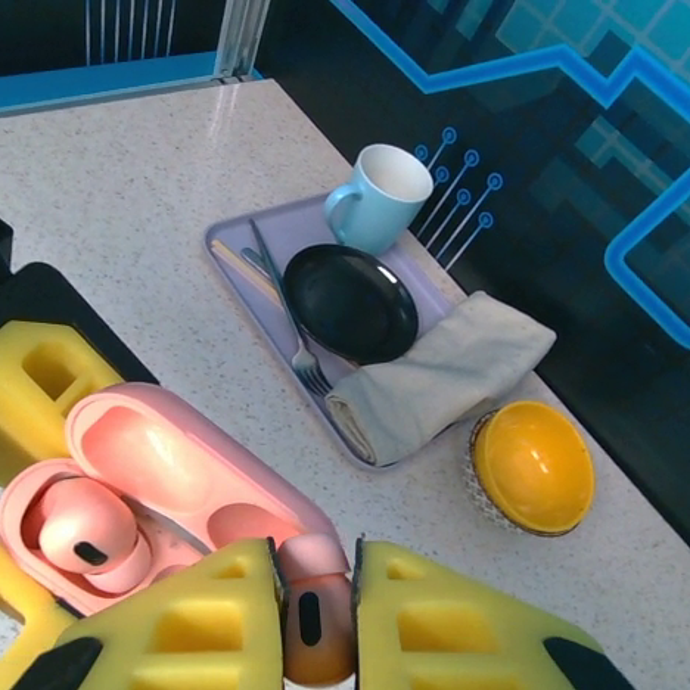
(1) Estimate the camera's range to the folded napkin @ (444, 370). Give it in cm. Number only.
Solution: 55.3
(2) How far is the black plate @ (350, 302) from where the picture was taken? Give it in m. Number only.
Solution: 0.597
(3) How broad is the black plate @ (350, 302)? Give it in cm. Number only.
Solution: 15.0
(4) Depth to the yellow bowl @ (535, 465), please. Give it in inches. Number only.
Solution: 20.6
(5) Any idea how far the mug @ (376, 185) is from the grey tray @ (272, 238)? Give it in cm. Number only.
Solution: 12.6
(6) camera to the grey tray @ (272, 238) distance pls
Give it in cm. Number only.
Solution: 62.3
